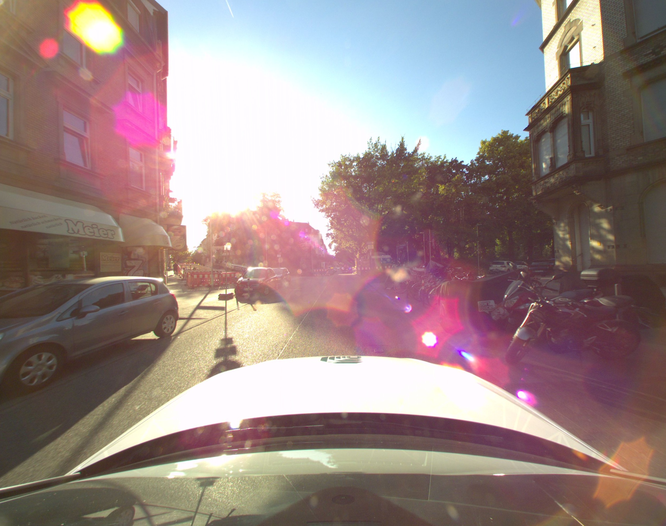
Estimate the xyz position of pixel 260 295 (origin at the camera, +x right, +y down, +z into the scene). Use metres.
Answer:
(-4.31, 1.87, 13.84)

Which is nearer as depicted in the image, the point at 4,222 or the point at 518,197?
the point at 4,222

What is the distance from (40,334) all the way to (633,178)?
16919 mm

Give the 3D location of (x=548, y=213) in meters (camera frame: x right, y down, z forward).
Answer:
(11.01, -2.47, 13.03)

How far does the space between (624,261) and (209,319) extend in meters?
15.3

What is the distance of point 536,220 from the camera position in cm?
3174

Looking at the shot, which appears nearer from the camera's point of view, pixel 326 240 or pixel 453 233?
pixel 453 233

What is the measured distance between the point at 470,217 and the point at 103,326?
32.2m

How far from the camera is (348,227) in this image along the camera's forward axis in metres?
39.8

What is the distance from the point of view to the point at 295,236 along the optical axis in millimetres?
46370

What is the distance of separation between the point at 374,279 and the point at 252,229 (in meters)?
27.0

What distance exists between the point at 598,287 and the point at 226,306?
11.1 meters

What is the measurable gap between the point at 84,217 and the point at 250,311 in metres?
6.01

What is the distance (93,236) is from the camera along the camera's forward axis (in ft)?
26.2

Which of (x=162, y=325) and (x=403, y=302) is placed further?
(x=403, y=302)

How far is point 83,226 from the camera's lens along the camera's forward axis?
7810 millimetres

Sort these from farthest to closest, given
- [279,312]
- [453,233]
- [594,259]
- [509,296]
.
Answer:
1. [453,233]
2. [594,259]
3. [279,312]
4. [509,296]

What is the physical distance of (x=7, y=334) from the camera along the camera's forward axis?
330cm

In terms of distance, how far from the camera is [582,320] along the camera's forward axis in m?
4.05

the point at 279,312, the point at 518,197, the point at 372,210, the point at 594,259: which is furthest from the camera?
the point at 518,197

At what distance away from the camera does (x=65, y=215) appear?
7421 millimetres

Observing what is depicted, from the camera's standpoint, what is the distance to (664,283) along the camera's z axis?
892 cm

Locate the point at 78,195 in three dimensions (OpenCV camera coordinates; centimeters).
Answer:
(-938, -234, 901)
